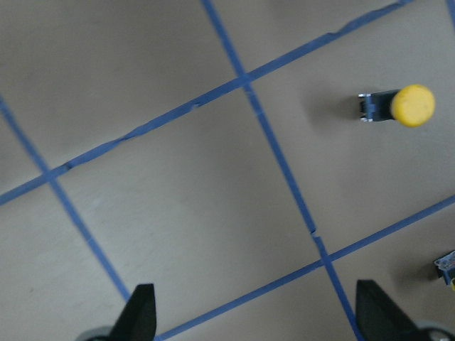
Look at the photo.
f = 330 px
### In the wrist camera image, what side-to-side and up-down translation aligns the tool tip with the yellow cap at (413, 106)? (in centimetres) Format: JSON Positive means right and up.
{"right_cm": 17.5, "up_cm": 10.3}

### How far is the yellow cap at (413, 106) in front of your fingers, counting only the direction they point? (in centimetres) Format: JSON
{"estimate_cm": 18.8}

